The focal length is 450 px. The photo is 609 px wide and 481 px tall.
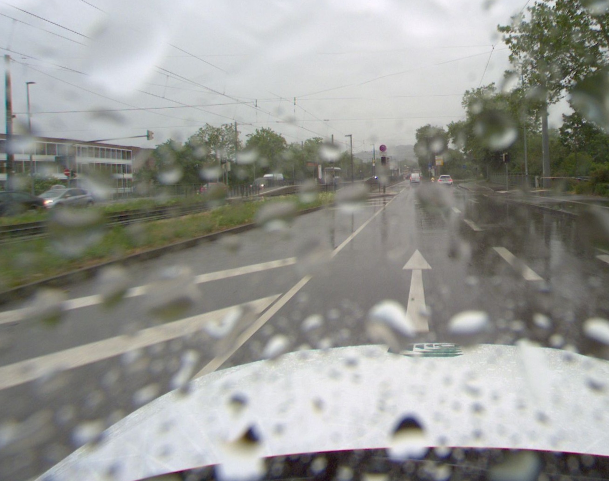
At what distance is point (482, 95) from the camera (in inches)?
2233

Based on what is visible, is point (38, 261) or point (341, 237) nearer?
point (38, 261)

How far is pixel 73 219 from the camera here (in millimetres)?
21074

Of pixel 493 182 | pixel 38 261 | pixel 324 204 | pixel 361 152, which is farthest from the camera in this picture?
pixel 493 182

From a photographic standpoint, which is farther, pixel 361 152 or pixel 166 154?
pixel 166 154

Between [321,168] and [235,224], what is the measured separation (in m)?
63.0

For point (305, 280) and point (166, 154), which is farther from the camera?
point (166, 154)

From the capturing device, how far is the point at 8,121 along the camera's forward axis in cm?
4077

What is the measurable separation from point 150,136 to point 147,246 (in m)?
34.8

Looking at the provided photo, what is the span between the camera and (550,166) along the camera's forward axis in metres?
32.7

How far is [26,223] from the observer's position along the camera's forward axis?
19317 millimetres

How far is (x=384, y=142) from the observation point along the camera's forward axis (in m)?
36.8

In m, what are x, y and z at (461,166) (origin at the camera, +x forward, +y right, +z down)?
(69.57, 25.49, -11.56)

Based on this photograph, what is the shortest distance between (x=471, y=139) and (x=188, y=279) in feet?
199

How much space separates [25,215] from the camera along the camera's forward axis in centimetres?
2131

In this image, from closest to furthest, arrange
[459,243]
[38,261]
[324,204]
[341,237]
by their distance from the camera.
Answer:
[38,261]
[459,243]
[341,237]
[324,204]

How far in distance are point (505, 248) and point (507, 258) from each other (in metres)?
0.89

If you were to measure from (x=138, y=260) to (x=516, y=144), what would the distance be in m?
57.2

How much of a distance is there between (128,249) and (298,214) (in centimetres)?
906

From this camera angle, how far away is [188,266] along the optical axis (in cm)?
898

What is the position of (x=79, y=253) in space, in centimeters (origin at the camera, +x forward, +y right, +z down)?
(938, -378, 13)

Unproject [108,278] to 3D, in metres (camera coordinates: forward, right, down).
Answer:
(8.40, -2.96, 0.52)

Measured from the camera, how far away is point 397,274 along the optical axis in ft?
23.7
